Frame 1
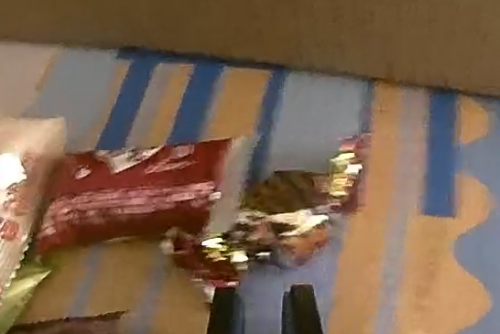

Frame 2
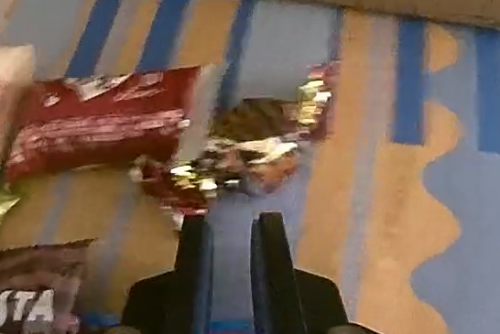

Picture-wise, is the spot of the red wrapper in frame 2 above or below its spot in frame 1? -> above
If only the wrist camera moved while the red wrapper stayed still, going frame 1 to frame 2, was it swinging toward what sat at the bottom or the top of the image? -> the bottom
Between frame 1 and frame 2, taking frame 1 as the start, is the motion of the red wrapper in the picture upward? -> yes
